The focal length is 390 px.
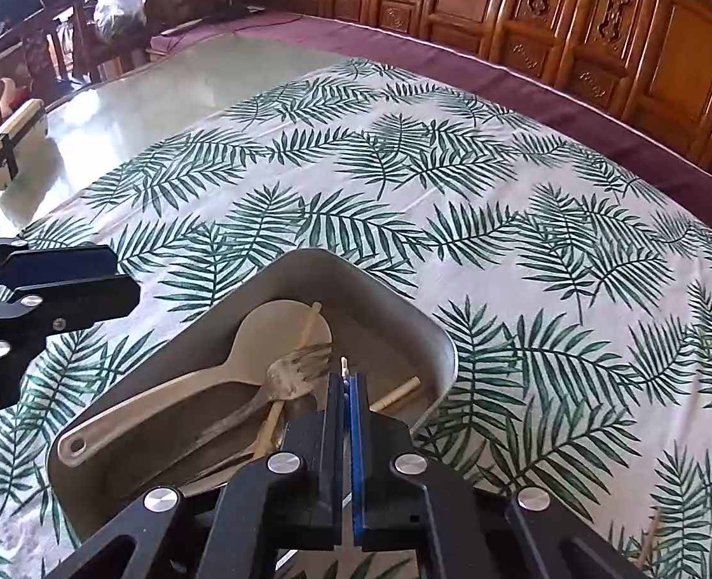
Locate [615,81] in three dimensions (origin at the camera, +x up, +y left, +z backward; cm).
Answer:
(56.5, -71.5, -78.5)

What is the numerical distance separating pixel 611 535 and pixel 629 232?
0.305 meters

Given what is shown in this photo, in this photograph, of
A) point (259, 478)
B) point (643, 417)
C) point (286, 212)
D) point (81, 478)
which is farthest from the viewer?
point (286, 212)

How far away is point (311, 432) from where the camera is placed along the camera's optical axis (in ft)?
0.307

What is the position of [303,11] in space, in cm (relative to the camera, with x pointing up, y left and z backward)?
(114.7, 20.9, -131.2)

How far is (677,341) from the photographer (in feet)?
0.840

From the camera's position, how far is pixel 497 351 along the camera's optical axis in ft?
0.819

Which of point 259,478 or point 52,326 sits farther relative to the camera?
point 52,326

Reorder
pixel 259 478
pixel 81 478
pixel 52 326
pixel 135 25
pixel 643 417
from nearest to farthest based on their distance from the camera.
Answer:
1. pixel 259 478
2. pixel 52 326
3. pixel 81 478
4. pixel 643 417
5. pixel 135 25

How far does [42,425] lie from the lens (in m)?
0.194

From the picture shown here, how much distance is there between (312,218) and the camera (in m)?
0.327

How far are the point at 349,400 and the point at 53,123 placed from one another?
73.3 centimetres

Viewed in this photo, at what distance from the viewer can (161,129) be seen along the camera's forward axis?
17.18 inches

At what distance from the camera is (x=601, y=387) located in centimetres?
23.3

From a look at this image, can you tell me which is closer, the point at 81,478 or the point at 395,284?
the point at 81,478

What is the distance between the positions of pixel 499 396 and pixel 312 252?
0.481ft

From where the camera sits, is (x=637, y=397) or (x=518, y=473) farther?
(x=637, y=397)

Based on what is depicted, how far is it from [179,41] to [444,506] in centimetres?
147.3

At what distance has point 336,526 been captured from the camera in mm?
69

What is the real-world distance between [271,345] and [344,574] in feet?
0.443

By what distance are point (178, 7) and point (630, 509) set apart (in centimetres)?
190.0

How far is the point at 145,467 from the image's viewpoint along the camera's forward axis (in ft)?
0.620

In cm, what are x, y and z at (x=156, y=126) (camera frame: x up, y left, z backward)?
(21.9, 26.6, -44.3)
